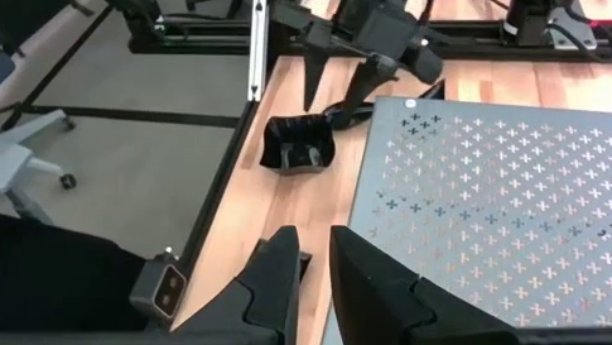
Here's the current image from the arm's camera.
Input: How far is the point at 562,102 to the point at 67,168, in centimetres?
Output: That's roughly 186.0 cm.
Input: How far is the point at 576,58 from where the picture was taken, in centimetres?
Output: 58.1 cm or so.
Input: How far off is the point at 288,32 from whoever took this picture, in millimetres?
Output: Estimated at 653 mm.
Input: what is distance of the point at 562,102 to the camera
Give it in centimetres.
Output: 54.1 cm from the camera.
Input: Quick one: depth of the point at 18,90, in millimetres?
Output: Approximately 2220 mm.
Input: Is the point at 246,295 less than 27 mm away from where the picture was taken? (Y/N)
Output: N
